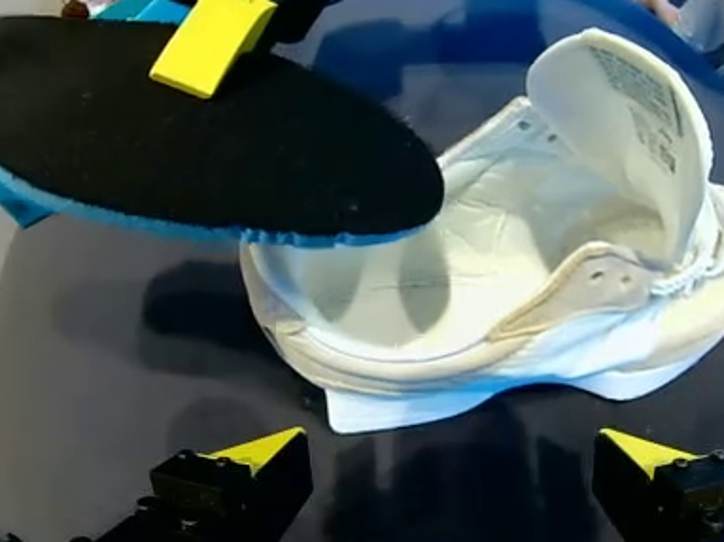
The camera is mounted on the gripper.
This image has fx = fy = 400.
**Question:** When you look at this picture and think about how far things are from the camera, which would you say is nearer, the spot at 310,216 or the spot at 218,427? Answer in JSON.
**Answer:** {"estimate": "spot at 310,216"}

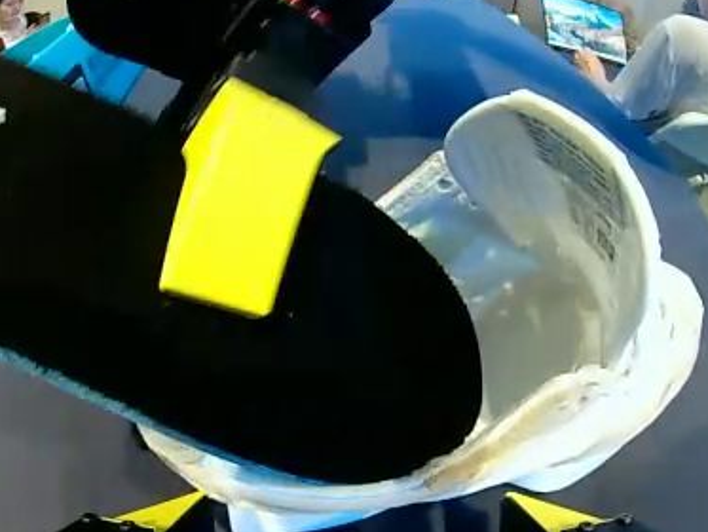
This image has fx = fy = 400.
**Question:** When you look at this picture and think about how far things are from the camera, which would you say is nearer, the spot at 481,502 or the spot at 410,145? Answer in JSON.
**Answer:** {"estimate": "spot at 481,502"}

